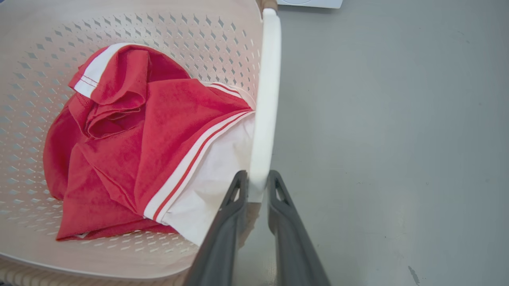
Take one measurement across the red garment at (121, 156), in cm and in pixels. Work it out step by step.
Real span: about 18.7 cm
Opposite edges: (69, 238), (179, 66)
Span in the image = sqrt((179 - 69)^2 + (238 - 66)^2) = 204 px
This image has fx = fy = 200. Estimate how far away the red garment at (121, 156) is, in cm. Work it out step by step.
Depth = focal length * real span / span in the image = 200 * 18.7 / 204 = 18.3 cm
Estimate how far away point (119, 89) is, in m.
0.180
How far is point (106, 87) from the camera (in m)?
0.178
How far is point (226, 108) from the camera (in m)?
0.214
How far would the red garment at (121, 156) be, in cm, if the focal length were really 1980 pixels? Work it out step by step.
Depth = focal length * real span / span in the image = 1980 * 18.7 / 204 = 181.5 cm
